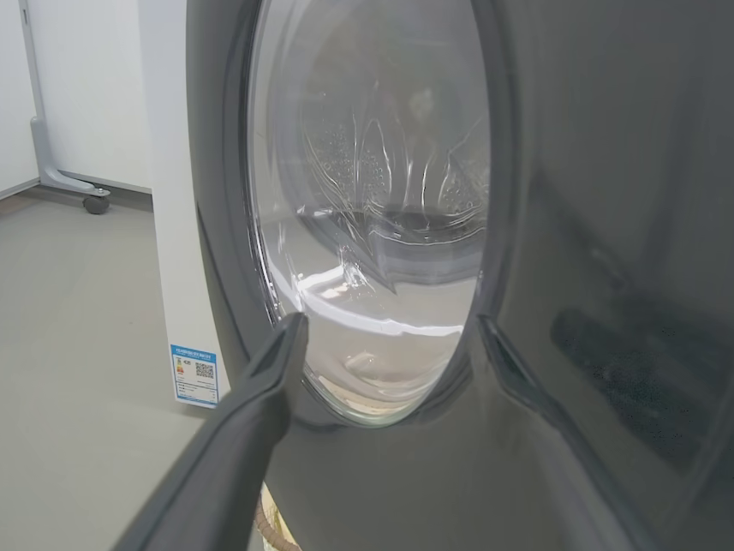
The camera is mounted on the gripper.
How much distance lies between the blue-and-white sticker at pixel (194, 377) and the surface at (37, 492), point to point? Answer in centimetres. Number only. Answer: 21.3
What distance is the blue-and-white sticker at pixel (194, 377) from the camera at? Answer in centimetres. Number only. Answer: 59.6
What distance is the surface at (12, 374) from the camera at? Answer in centimetres. Number only. Answer: 65.1
Pick the nearer of the surface at (37, 492) and the surface at (124, 439). Answer: surface at (37, 492)
Estimate depth: the surface at (98, 542). Answer in centimetres. Number only. Answer: 47.3
What's the range from the camera to the surface at (32, 177)? Answer in centimetres. Number only. Answer: 110.2
For the surface at (128, 374) and the surface at (185, 255), which is farther from the camera? Answer: surface at (128, 374)
How far would I have to move to get from the surface at (98, 542) to the surface at (32, 177) in a straight line? Answer in centimetres. Number only. Answer: 101.4
